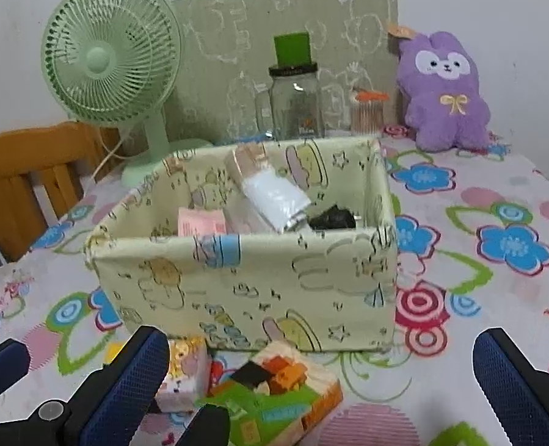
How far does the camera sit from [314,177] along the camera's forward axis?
330 millimetres

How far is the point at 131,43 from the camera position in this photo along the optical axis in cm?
41.9

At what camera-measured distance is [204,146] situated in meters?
0.633

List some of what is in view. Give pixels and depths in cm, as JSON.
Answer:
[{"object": "floral tablecloth", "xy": [505, 295], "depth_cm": 25.1}]

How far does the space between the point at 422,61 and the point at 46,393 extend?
63.0cm

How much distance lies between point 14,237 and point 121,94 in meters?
0.675

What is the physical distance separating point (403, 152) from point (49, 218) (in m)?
0.834

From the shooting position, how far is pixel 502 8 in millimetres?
509

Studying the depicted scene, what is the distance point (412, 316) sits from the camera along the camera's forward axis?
0.841 feet

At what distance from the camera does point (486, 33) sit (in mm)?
541

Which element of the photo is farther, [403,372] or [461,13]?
[461,13]

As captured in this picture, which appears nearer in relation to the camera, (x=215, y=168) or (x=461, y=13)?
(x=215, y=168)

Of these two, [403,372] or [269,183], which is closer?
[403,372]

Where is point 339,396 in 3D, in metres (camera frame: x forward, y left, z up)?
(0.201, -0.036, -0.101)

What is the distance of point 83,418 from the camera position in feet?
0.230

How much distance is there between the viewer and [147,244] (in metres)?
0.211

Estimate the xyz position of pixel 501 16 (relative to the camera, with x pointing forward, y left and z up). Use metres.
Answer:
(0.518, -0.402, 0.383)

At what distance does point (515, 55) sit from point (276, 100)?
1.528 feet
